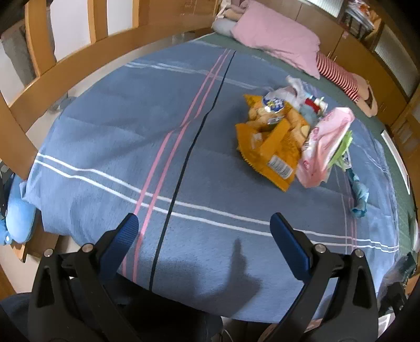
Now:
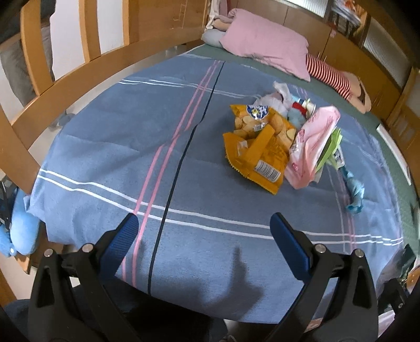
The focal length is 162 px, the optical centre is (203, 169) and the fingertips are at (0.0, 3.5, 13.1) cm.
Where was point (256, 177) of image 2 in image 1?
[269, 173]
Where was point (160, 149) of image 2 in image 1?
[169, 136]
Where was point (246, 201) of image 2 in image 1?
[256, 197]
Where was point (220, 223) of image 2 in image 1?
[229, 219]
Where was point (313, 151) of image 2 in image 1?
[326, 151]
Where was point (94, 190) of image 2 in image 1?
[94, 177]
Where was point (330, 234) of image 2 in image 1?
[333, 236]
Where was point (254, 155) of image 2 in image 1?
[269, 149]
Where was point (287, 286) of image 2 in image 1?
[289, 286]
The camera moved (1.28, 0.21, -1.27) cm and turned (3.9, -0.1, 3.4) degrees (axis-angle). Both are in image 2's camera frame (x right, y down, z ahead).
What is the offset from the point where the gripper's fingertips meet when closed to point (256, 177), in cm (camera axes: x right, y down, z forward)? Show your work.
Same point in image 1: (269, 173)
Lens distortion: too large to triangulate
Depth ≈ 20.0 cm
Right of the camera ≈ 6.8 cm
Down from the camera ≈ 1.1 cm
From the fingertips = (right, down, depth) - fingertips = (6.8, 1.1, 20.0) - (0.0, 3.5, 13.1) = (6.8, -2.4, 6.9) cm
Would the fingertips close on that exact spot? no
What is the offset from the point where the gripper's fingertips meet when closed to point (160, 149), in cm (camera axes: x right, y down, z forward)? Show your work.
Same point in image 1: (169, 136)
Lens distortion: small
Corrected for the turn = (169, 136) rotated by (-3.9, 0.1, -3.4) degrees = (168, 149)
Shift in x = 168 - 160 = 8 px, too small to triangulate
Depth ≈ 21.8 cm
Right of the camera ≈ -5.9 cm
Down from the camera ≈ -2.8 cm
From the fingertips = (right, down, depth) - fingertips = (-5.9, -2.8, 21.8) - (0.0, 3.5, 13.1) = (-5.9, -6.3, 8.7) cm
Would the fingertips close on that exact spot? no
